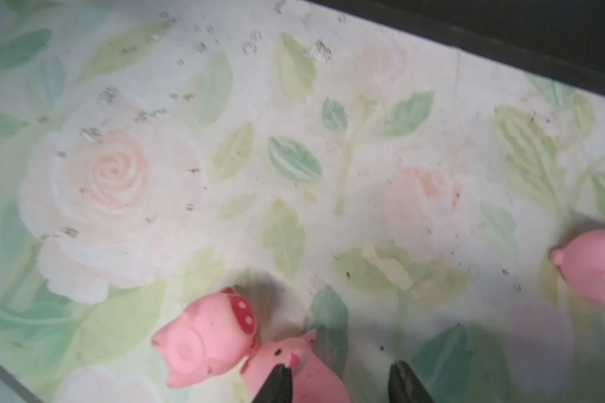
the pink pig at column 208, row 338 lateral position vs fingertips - 5 centimeters left
